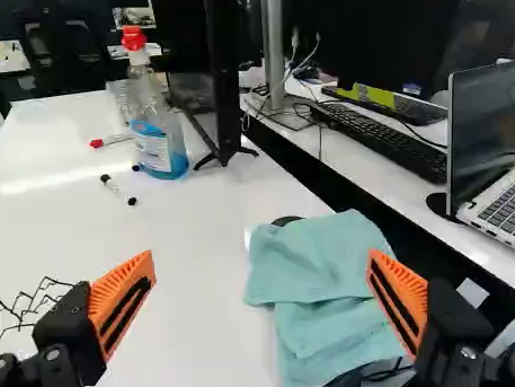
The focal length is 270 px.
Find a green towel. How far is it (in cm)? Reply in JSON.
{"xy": [308, 261], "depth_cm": 34.4}
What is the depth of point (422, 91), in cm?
53.7
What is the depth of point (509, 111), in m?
0.513
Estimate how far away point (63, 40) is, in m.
1.153
